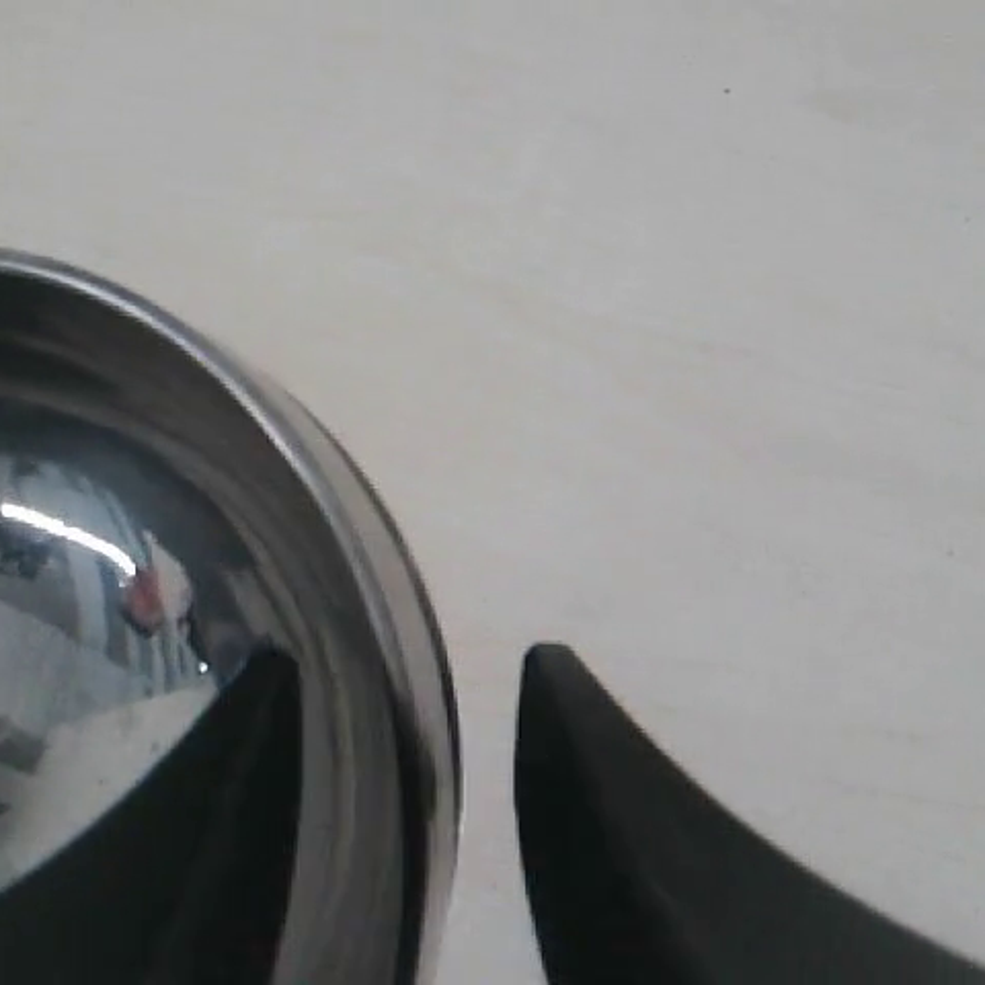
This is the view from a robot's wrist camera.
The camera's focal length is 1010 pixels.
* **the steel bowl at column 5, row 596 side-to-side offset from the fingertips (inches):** left by 2.4
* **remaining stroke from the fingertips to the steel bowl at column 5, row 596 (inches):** 1.3
